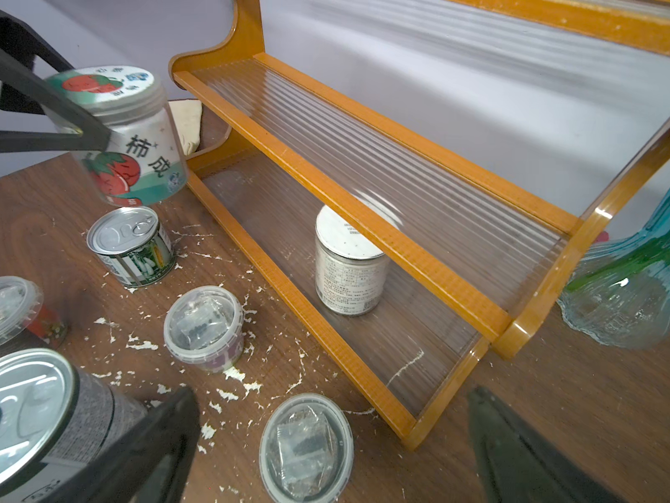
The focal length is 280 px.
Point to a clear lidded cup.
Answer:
(307, 449)

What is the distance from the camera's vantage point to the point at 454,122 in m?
0.516

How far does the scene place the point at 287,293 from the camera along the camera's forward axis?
1.111ft

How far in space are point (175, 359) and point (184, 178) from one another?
0.181 meters

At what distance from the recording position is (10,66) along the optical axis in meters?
0.167

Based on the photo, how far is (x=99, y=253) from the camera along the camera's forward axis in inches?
12.18

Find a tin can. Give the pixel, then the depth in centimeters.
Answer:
(130,243), 31.9 centimeters

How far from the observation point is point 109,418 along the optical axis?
20.3 cm

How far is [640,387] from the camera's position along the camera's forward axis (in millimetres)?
319

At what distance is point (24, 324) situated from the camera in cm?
26.2

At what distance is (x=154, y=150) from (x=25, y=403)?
0.178m

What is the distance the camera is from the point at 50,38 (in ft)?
1.533

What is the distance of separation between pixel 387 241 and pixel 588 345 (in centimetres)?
31.7

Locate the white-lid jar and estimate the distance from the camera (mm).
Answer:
(349, 265), 264 mm

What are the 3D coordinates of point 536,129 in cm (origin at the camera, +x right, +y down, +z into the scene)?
(31.6, -17.9, 44.4)

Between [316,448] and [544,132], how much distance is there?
51.1 cm

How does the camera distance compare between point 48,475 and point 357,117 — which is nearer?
point 48,475

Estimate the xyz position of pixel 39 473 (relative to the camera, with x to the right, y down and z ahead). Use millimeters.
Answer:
(-168, 118, 160)

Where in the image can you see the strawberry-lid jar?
(134, 143)

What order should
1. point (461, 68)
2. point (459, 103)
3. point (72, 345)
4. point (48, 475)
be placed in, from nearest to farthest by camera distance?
1. point (48, 475)
2. point (72, 345)
3. point (461, 68)
4. point (459, 103)

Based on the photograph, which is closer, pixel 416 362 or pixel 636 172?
pixel 636 172
